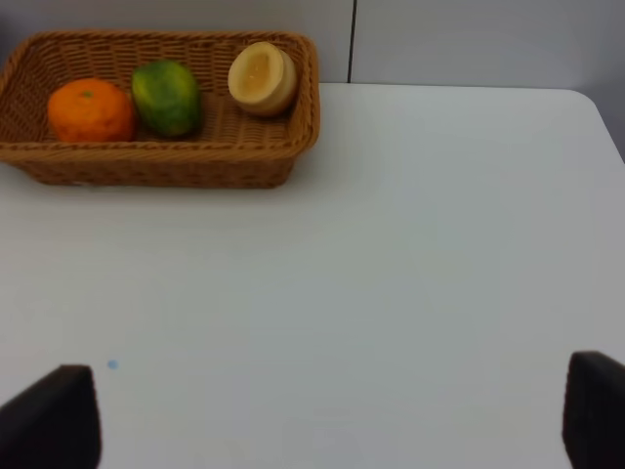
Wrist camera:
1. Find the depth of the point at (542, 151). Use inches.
22.7 in
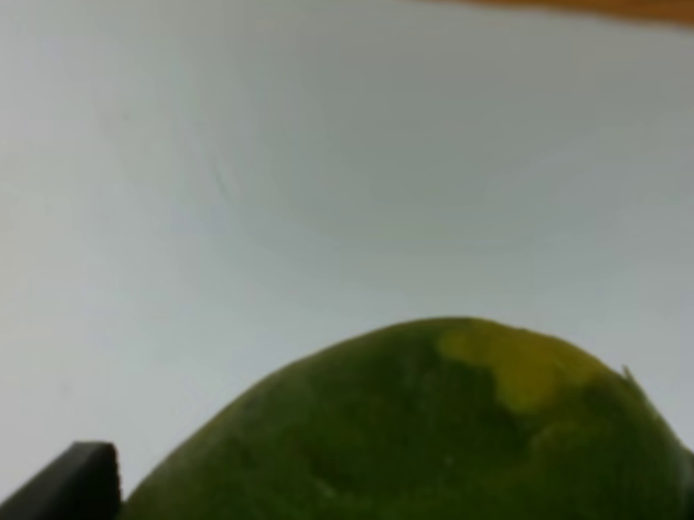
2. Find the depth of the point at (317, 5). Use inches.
8.0 in
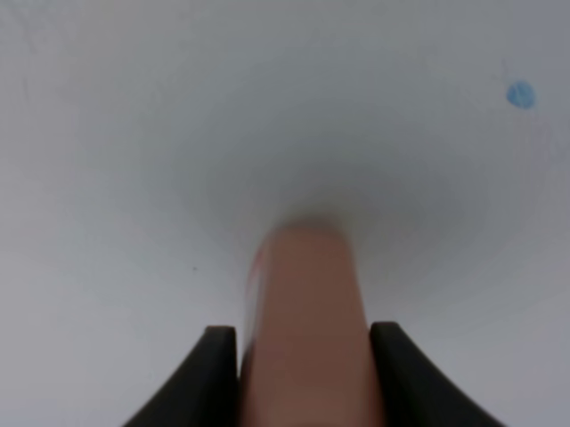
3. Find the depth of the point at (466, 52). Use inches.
5.7 in
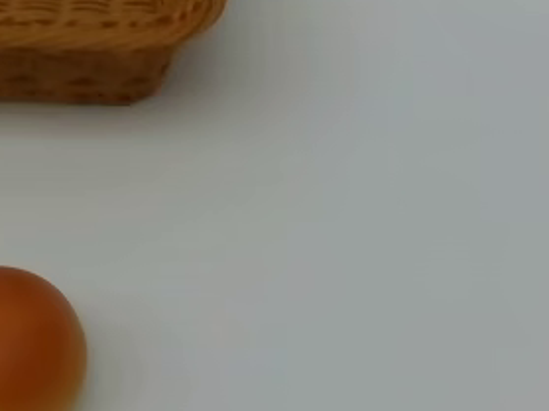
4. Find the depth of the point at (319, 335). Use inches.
18.1 in
